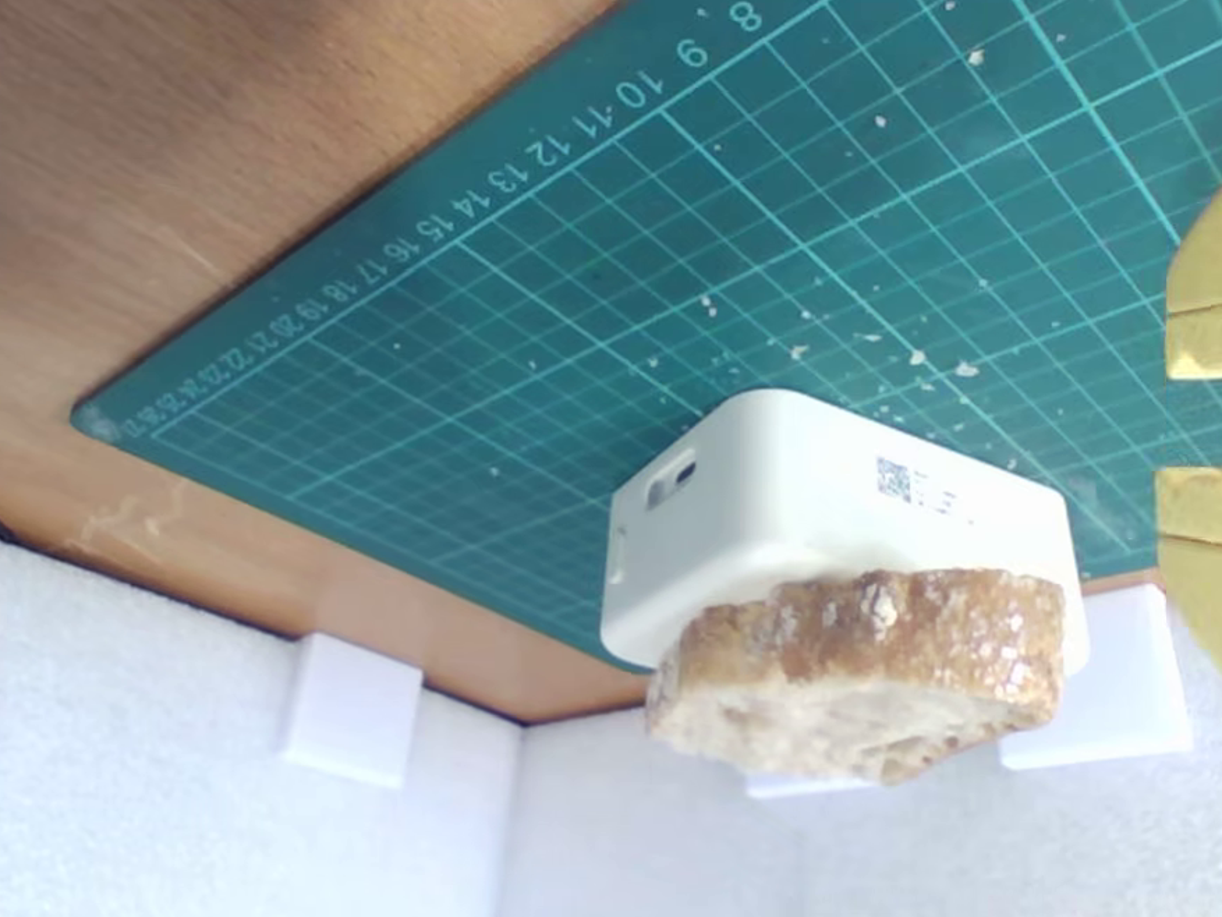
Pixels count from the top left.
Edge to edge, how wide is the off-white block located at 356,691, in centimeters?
Around 7.8 cm across.
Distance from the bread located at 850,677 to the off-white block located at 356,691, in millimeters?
Straight line: 390 mm.
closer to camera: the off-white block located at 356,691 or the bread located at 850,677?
The bread sits closer.
